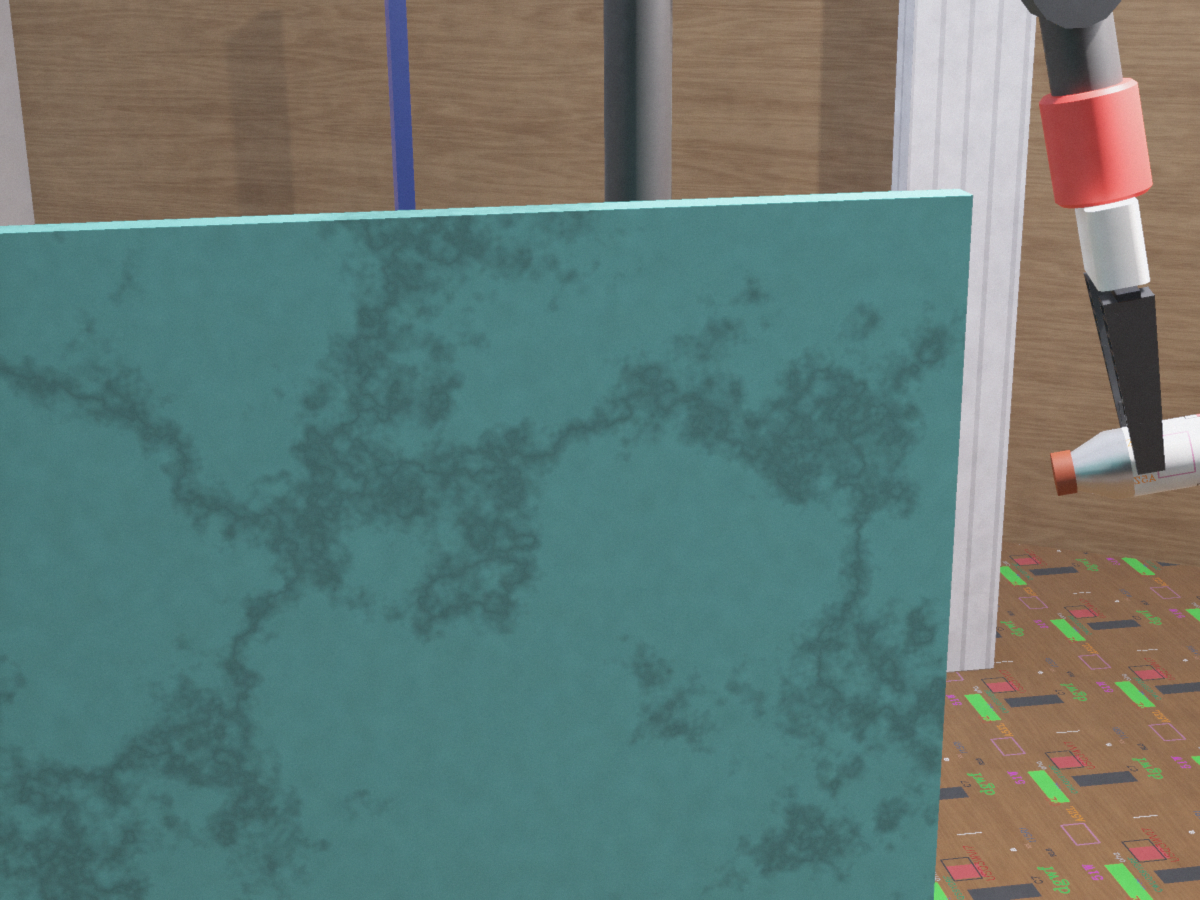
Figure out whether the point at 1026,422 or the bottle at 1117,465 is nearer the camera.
bottle at 1117,465
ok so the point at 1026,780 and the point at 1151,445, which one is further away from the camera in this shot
point at 1026,780
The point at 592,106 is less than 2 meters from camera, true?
No
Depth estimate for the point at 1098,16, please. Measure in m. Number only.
1.0
